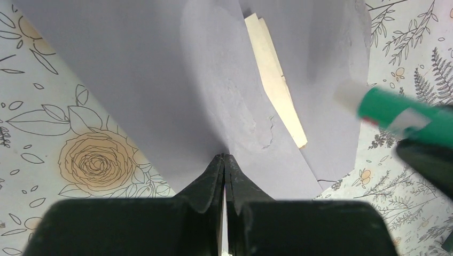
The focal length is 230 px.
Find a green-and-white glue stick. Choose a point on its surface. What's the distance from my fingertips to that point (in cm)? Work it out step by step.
Where the fingertips would meet: pixel (224, 159), depth ~ 14.9 cm
Green-and-white glue stick: pixel (414, 120), depth ~ 10.0 cm
Forward = object depth - fingertip depth = 10.0 - 14.9 = -4.9 cm
Right of the fingertips ~ 8.4 cm
Down from the fingertips ~ -2.3 cm
Total distance = sqrt(forward**2 + right**2 + down**2) = sqrt((-4.9)**2 + 8.4**2 + (-2.3)**2) = 10.0 cm
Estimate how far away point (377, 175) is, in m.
0.212
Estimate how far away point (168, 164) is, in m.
0.143
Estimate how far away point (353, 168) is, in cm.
19.8
